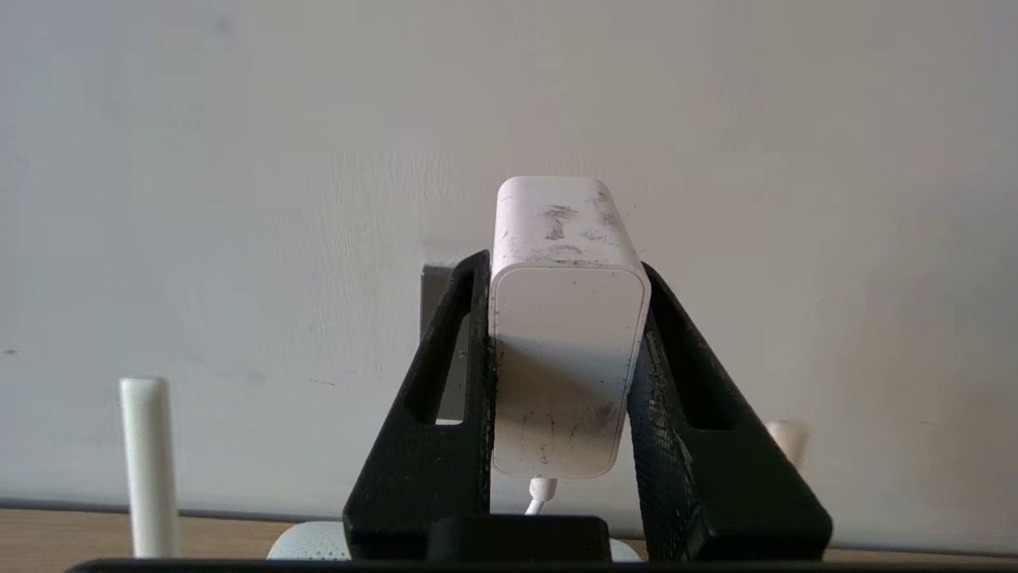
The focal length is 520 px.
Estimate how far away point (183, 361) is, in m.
0.254
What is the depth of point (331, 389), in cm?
26.6
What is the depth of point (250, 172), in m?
0.212
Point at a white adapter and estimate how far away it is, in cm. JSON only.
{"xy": [570, 283], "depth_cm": 9.0}
